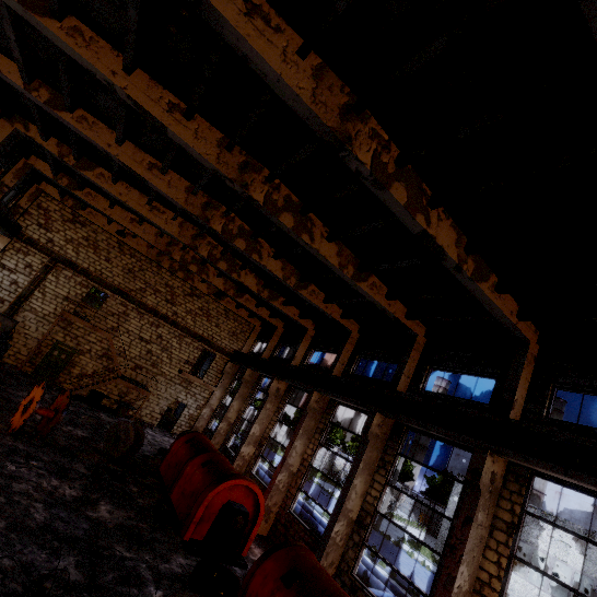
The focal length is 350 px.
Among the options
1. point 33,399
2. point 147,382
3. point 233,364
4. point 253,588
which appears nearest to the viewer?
point 253,588

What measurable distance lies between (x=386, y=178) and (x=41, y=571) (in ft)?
36.2

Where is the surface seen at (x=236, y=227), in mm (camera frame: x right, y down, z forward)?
(-2645, -3081, 15496)

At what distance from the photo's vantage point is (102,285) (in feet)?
82.1

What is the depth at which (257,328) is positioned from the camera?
98.3 feet

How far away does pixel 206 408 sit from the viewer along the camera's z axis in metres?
27.6

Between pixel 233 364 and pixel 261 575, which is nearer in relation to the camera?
pixel 261 575

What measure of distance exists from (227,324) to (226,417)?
26.0 ft

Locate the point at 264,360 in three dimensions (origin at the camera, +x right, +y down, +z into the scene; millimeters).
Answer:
(-2236, 4145, 23645)

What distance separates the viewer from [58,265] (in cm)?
2397

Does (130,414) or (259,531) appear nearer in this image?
(259,531)

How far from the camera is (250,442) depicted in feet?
65.8

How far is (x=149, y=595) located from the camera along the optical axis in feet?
27.1

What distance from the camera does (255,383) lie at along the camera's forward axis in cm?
2501

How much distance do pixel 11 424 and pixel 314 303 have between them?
497 inches

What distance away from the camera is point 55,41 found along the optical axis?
356 inches

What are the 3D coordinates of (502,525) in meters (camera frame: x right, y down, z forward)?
(5.36, 5.94, 8.81)

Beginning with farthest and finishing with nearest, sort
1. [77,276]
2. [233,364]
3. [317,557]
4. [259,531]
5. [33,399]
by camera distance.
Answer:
[233,364] > [77,276] > [259,531] > [33,399] > [317,557]

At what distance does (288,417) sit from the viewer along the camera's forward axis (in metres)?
65.8

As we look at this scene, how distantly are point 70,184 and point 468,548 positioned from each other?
79.8ft

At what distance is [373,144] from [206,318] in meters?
23.1

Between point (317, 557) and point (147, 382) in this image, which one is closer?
point (317, 557)

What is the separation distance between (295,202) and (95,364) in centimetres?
2032
